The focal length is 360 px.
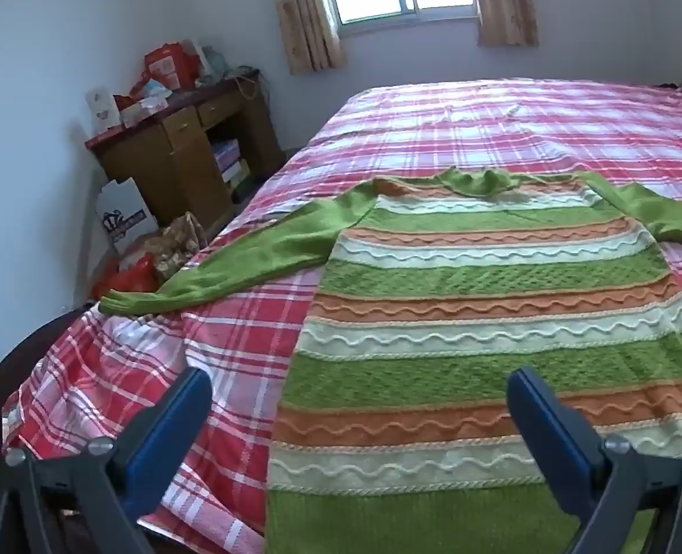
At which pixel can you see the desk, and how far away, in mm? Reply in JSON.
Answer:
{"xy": [187, 146], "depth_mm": 1509}

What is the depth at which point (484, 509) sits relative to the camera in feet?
0.605

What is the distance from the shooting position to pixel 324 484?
230 mm

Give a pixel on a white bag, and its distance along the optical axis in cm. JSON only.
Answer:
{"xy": [126, 216], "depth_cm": 156.4}

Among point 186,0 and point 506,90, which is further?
point 186,0

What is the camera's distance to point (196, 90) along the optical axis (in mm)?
1591

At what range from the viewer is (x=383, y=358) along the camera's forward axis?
0.293 meters

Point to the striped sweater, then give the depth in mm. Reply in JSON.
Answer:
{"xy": [482, 338], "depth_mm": 278}

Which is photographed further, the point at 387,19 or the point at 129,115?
the point at 387,19

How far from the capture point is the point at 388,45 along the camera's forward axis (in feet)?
5.931

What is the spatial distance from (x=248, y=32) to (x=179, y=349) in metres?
2.319

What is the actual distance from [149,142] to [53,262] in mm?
733

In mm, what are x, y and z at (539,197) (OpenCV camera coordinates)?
(273, -109, 426)

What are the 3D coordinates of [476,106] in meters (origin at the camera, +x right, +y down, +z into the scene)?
(0.373, -0.473, 0.852)

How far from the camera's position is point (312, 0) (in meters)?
1.640

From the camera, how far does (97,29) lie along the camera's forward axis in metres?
1.264

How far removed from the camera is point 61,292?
1.308 m

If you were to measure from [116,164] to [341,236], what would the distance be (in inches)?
65.26

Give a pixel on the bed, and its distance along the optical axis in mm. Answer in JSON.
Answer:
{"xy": [569, 129], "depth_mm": 619}

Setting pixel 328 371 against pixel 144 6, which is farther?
pixel 144 6

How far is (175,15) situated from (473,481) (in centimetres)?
284.8
